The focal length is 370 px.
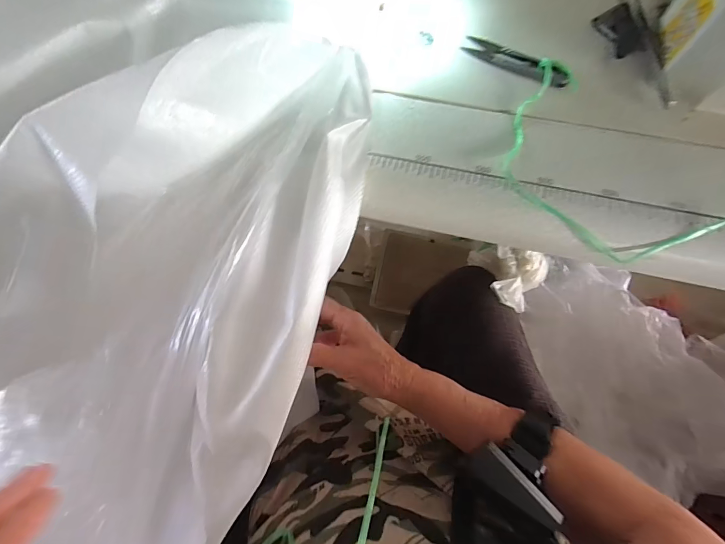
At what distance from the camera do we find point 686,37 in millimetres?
288

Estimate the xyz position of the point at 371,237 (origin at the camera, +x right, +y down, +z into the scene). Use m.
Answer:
(0.024, -0.093, 1.002)

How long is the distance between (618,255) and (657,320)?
54.3 centimetres

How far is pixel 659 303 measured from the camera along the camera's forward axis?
0.813 meters

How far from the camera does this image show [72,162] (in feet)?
0.792

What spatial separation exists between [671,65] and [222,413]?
0.441 meters

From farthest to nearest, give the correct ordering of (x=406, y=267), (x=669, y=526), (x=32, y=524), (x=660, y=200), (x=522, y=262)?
1. (x=406, y=267)
2. (x=522, y=262)
3. (x=660, y=200)
4. (x=669, y=526)
5. (x=32, y=524)

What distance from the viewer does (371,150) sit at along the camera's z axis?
310 millimetres

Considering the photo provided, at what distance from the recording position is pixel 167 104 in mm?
258

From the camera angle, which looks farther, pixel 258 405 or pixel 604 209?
pixel 604 209

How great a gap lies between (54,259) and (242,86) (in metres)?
0.190

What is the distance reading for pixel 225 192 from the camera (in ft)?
0.957

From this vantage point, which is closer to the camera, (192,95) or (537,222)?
(192,95)

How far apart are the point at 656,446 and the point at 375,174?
72.0cm

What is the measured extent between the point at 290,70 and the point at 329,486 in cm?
35.4

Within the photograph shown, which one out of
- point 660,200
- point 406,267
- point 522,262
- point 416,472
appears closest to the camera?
point 660,200

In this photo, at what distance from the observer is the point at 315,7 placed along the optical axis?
0.336 meters

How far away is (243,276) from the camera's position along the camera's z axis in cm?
26.7

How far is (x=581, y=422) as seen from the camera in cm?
71.5

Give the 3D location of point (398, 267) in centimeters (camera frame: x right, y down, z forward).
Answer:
(8.5, -1.0, 88.5)

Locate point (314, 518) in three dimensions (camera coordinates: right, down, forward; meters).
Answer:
(-0.039, 0.203, 0.304)

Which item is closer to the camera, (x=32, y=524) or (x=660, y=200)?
(x=32, y=524)
